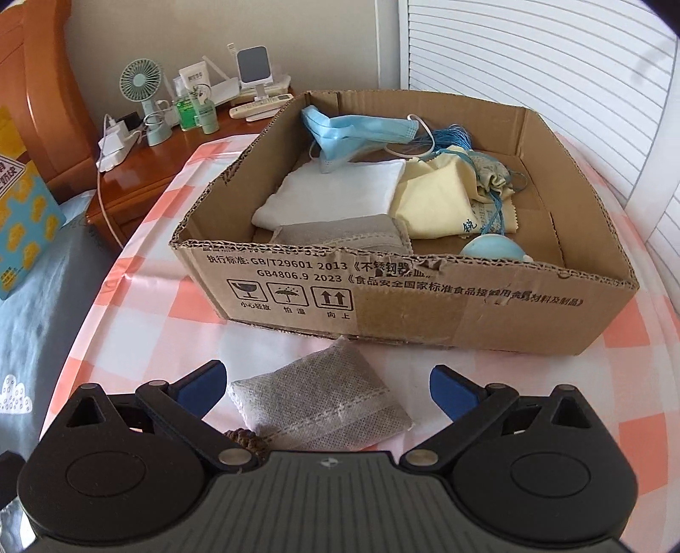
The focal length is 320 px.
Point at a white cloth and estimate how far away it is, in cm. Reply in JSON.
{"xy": [336, 196], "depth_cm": 24.1}
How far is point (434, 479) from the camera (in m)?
0.047
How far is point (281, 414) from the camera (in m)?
0.154
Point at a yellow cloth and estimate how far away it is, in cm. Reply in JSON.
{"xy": [442, 200], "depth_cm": 20.5}
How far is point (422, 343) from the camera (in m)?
0.187
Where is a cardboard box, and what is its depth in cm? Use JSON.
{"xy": [425, 294], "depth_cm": 14.2}
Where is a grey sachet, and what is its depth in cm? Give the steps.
Location: (340, 236)
Edge pixels: (281, 225), (407, 235)
Apparent size = √((407 - 281)² + (235 - 225)²) = 126 px
Real size ≈ 8.4 cm
Distance = focal length · real size / apparent size = 320 · 8.4 / 126 = 21.3 cm
